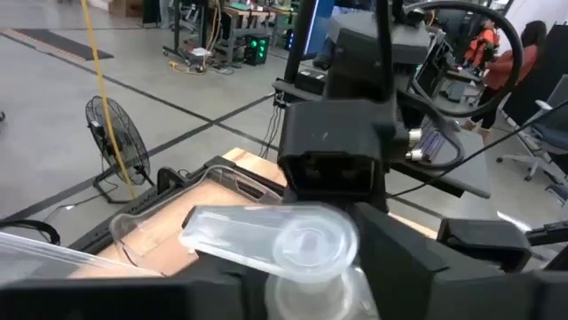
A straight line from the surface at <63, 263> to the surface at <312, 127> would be 0.33 m long.
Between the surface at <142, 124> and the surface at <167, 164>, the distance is 0.68 m.
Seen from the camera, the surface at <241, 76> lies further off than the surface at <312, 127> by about 4.16 m.
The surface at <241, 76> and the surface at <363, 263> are 4.46 m apart.
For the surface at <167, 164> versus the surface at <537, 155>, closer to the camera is the surface at <167, 164>.
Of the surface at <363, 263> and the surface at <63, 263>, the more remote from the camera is the surface at <63, 263>.
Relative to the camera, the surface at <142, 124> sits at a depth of 2.59 m.
